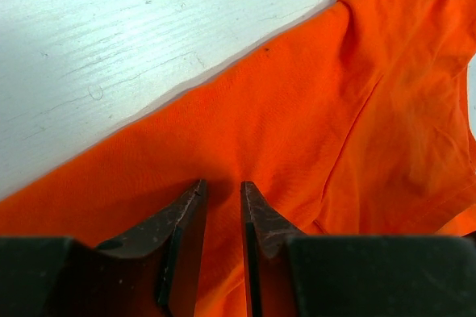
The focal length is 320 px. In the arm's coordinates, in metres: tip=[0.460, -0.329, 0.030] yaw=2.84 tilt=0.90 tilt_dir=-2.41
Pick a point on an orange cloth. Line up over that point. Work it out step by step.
Orange cloth: at (342, 116)
Going straight down, the gripper lands at: (217, 185)
Gap right in the picture: about 0.079 m
Gap up in the picture: about 0.032 m
Picture right, in the arm's axes = (cos(yaw), sin(yaw)) = (cos(2.84), sin(2.84)) = (-0.955, 0.297)
Picture up, in the arm's axes = (-sin(yaw), cos(yaw)) = (-0.297, -0.955)
Move = gap right * picture right + gap up * picture up = 0.079 * (-0.955, 0.297) + 0.032 * (-0.297, -0.955) = (-0.085, -0.007) m
Goal = tip + move = (0.460, -0.329) + (-0.085, -0.007) = (0.375, -0.336) m
Distance to move = sqrt((-0.085)^2 + (-0.007)^2) = 0.085 m
Already lined up (within 0.02 m)? 0.085 >= 0.02, so no
